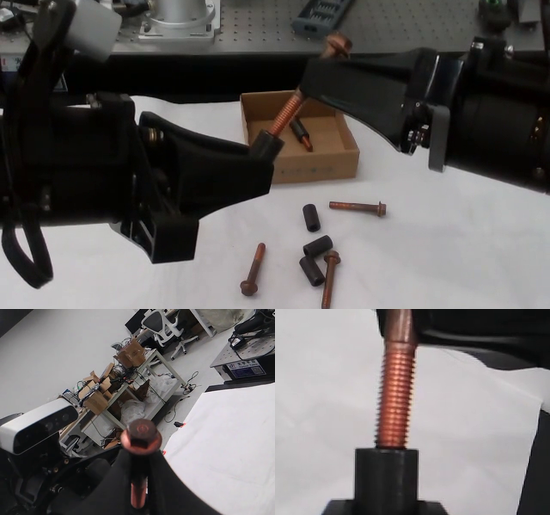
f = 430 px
Input: What's the straight distance from the sleeve @ (386,488) over to the bolt @ (395,391)? Answer in inches. Leave out the unit.
Output: 1.0
Input: Tell me how far into the scene the sleeve @ (386,488) sits, measured from the camera. Answer in inches. Leave out the unit.
Output: 4.3
Input: What's the depth to the point at (321,496)? Answer in inches. Leave out the unit.
Output: 18.4
Input: Measure the straight-line distance from the point at (321,496) to the point at (321,436). Answer in inches. Leave out the unit.
Output: 3.6
